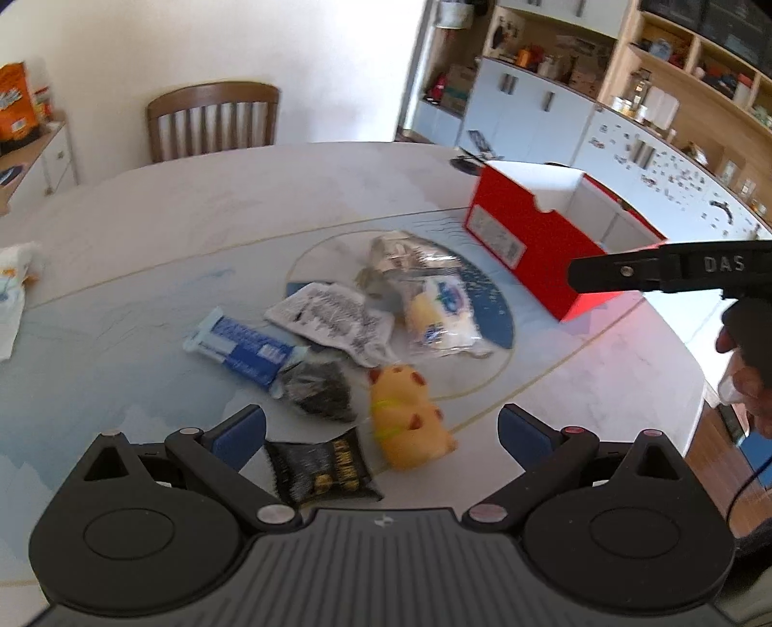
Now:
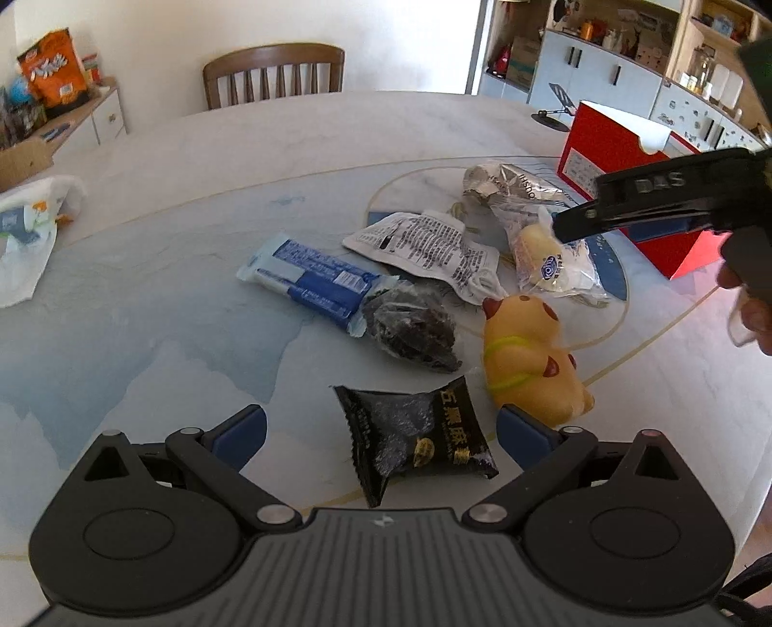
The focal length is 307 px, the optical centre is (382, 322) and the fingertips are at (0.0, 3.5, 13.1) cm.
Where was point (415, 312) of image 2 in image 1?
[316, 383]
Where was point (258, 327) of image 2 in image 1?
[202, 390]
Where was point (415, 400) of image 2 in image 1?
[316, 448]
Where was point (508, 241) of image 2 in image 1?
[402, 307]
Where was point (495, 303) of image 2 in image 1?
[377, 372]
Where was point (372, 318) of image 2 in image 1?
[286, 386]
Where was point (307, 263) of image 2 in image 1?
[237, 337]
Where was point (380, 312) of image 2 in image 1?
[292, 383]
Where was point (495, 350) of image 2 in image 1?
[376, 409]
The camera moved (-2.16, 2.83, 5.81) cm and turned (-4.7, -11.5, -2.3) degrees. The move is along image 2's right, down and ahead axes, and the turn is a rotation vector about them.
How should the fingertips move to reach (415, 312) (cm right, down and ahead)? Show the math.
Match in image 1: (316, 383)
Lens distortion: small
Without the rotation = (316, 383) rotated by (4.7, 11.5, 2.3) degrees = (377, 355)
Disparity in y = 355 - 312 = 43 px
Pixels from centre = 355 - 322 = 33 px
Depth = (focal length × move down - pixels from centre × move ahead) / disparity = (307 × 2.83 - 33 × 5.81) / 43 = (868.81 - 191.73) / 43 = 677.08 / 43 = 15.7 cm
Right of the camera = (x - centre x) × depth / focal length = (415 - 382) × 15.7 / 307 = 1.7 cm
Down from the camera = (y - centre y) × depth / focal length = (312 - 322) × 15.7 / 307 = -0.5 cm
From the fingertips = (right, down, depth) - fingertips = (1.7, -0.5, 15.7) - (0.0, 3.5, 13.1) = (1.7, -4.0, 2.6) cm
Is that point where the fingertips would close? no
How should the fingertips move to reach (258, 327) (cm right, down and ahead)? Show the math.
Match in image 1: (202, 390)
Lens distortion: too large to triangulate
Depth by eye ≈ 18.0 cm
Right of the camera ≈ -7.6 cm
Down from the camera ≈ 0.3 cm
From the fingertips = (right, down, depth) - fingertips = (-7.6, 0.3, 18.0) - (0.0, 3.5, 13.1) = (-7.6, -3.2, 4.9) cm
Is that point where the fingertips would close? no
